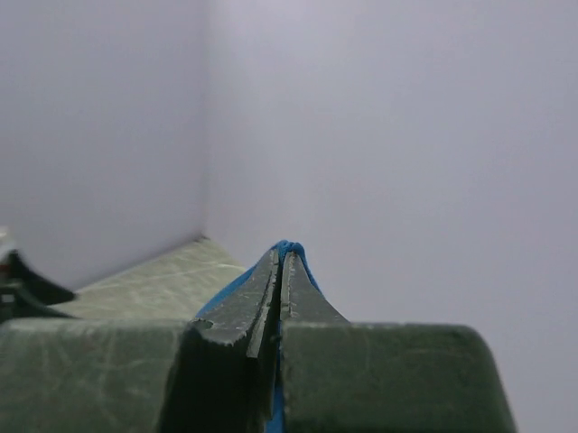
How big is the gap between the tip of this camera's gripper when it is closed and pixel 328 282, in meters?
0.739

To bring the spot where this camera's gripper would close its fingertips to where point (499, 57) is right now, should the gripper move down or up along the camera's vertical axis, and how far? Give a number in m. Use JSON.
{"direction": "up", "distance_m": 0.235}

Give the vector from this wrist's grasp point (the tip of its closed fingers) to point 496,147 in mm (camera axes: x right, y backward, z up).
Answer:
(301, -372, 118)

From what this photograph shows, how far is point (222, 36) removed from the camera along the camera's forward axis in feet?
2.788

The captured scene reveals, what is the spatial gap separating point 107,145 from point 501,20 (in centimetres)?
82.4

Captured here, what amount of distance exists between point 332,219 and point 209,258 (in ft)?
1.573

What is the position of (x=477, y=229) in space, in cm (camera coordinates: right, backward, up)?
(29.7, -57.9, -2.4)

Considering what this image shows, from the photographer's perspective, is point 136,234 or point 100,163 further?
point 136,234

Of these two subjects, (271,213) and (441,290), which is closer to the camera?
(441,290)

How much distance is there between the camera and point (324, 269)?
0.862 metres

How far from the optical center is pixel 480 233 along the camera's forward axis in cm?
57.9

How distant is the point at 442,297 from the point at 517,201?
0.231 m

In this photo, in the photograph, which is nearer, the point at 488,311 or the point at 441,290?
the point at 488,311

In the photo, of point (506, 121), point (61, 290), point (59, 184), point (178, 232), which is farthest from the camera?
point (178, 232)

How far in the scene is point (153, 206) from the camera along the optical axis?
3.356ft

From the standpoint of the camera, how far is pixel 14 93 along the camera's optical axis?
0.671 m

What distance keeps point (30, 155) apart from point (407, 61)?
0.765 metres

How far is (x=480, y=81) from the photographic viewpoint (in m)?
0.508

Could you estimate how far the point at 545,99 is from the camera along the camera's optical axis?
1.519 ft

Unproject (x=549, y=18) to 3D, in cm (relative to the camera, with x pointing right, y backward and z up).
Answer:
(31.4, -43.6, 24.3)

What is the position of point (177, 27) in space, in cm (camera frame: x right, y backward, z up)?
(-28.4, -84.2, 44.8)

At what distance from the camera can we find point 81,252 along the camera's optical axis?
0.917 meters

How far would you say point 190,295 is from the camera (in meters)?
0.958

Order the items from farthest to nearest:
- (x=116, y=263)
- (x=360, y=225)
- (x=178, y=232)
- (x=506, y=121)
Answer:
(x=178, y=232)
(x=116, y=263)
(x=360, y=225)
(x=506, y=121)

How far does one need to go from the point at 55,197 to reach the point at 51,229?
0.280 ft

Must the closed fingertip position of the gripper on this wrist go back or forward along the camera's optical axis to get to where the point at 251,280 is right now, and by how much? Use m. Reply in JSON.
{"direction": "back", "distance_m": 0.043}

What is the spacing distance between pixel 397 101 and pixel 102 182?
0.720m
